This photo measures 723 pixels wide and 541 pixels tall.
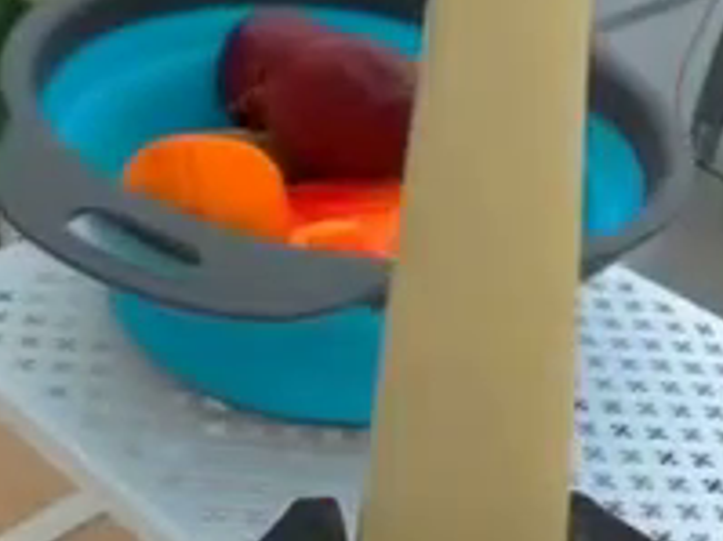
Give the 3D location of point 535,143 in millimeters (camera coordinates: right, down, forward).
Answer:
(14, -10, 99)

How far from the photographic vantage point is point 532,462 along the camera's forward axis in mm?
91

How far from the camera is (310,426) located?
338 mm

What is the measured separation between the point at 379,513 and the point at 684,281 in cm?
248.9

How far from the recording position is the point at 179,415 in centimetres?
33.4

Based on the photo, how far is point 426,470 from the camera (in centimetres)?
9.1

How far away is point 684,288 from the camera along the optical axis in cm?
246.0

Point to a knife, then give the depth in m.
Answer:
(448,306), 0.095 m

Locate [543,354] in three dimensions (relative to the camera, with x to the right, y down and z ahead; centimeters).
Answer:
(1.4, 0.7, 9.4)

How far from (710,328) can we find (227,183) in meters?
0.20

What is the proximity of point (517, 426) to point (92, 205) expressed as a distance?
0.19 m

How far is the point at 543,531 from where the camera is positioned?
3.55 inches

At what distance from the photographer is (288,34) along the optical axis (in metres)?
0.37

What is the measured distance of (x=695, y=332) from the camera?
0.41m
